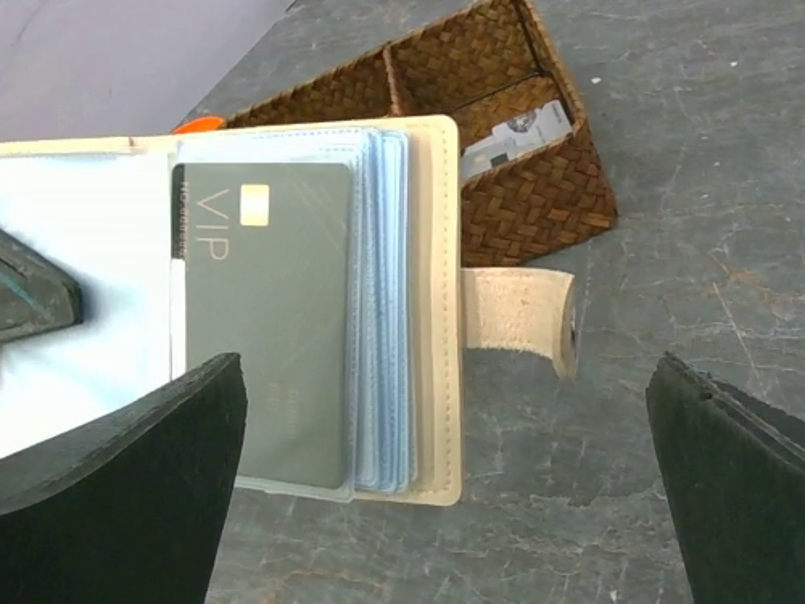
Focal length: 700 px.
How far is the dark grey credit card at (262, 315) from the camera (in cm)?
18.6
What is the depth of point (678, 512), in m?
0.129
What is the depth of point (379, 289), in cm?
18.1
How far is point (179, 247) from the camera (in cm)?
19.6
